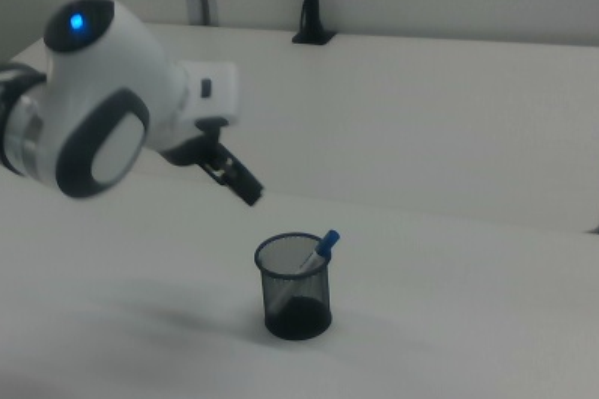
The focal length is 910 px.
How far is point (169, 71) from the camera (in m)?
0.872
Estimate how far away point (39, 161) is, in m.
0.822
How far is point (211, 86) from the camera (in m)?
0.899
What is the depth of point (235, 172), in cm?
97.3
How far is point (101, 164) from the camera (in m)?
0.823
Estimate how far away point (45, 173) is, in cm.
82.4
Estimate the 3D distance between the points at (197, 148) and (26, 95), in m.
0.199
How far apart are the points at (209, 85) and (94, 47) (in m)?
0.153
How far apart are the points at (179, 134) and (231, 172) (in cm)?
9.2
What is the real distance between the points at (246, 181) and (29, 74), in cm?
26.2
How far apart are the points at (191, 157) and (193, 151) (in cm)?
1.0
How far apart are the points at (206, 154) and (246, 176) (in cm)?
5.0
